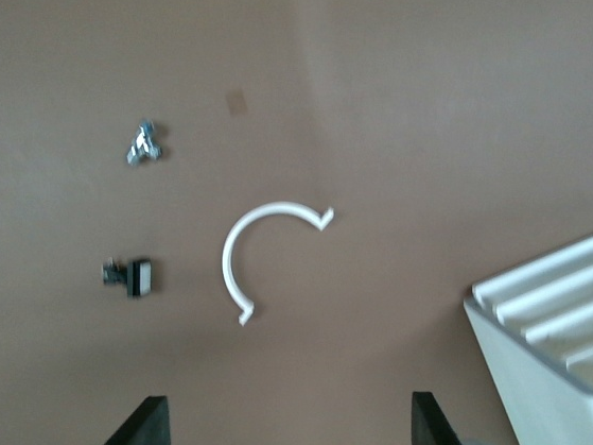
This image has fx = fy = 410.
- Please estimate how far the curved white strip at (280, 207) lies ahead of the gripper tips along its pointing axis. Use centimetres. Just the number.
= 40.5
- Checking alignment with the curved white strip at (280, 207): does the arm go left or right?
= left
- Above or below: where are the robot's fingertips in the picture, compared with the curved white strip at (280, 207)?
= below
